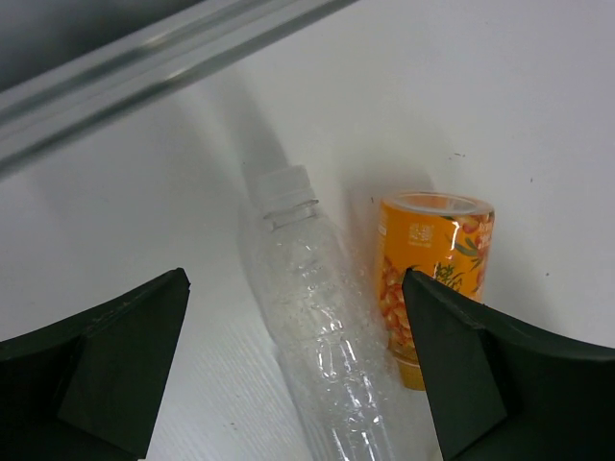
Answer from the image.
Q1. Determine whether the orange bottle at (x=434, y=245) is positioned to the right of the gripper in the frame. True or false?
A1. true

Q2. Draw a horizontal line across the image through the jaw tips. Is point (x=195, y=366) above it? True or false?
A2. false

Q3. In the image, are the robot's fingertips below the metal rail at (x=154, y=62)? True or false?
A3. true

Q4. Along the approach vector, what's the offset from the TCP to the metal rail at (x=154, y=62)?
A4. 0.156 m

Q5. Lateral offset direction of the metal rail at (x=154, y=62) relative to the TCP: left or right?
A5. left

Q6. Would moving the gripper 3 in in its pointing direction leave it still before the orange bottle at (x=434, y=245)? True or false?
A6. false

